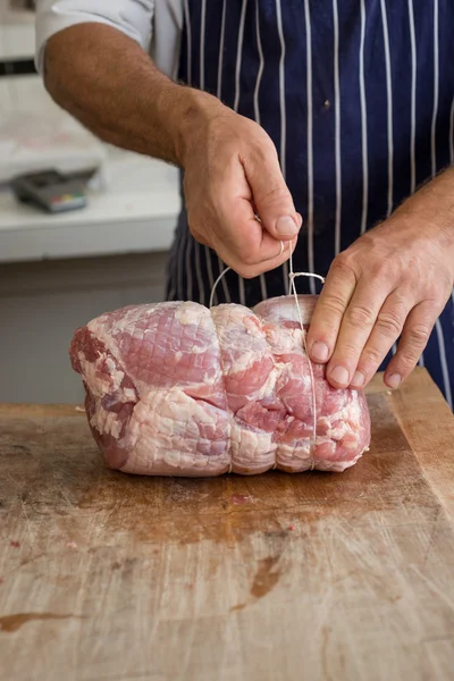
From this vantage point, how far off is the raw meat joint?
roughly 92 centimeters
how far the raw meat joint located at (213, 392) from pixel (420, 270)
roughly 18 centimeters
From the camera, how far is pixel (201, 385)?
roughly 92 centimeters
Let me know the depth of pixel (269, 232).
roughly 91 centimeters
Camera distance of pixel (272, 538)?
roughly 88 centimeters
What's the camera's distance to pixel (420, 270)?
roughly 94 centimeters
